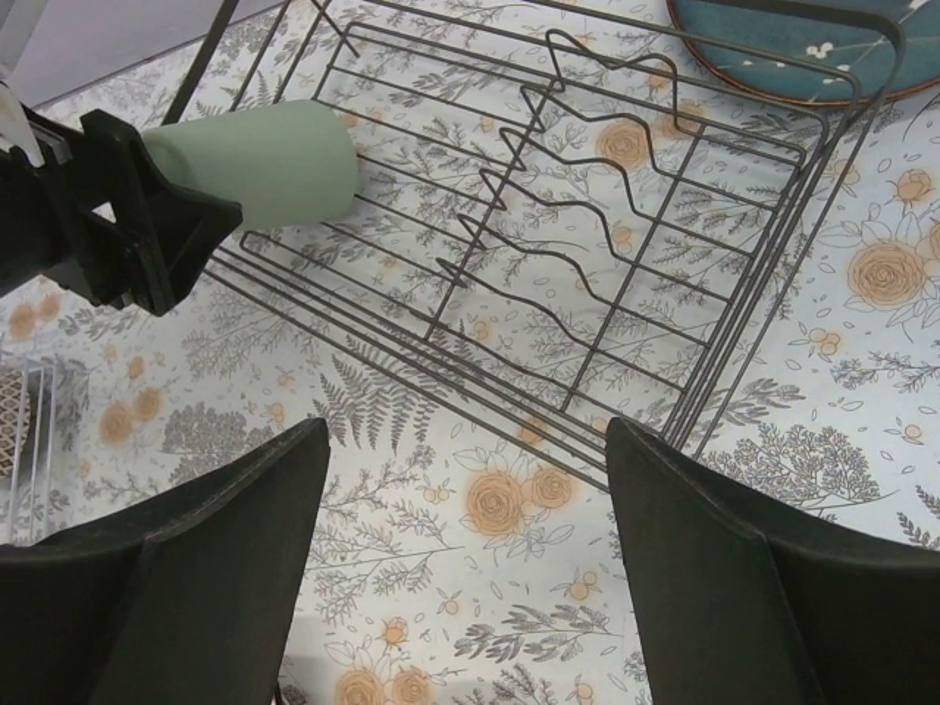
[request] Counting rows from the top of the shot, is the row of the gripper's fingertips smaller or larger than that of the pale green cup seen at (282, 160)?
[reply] larger
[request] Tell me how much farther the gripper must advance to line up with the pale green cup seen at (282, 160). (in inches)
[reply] 9.8 inches
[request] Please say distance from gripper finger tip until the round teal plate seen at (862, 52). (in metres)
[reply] 0.374 metres
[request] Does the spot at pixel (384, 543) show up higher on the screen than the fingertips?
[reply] no
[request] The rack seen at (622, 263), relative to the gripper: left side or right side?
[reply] right
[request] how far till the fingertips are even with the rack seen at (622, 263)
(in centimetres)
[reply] 22.0 centimetres
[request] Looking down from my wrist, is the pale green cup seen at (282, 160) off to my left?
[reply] yes
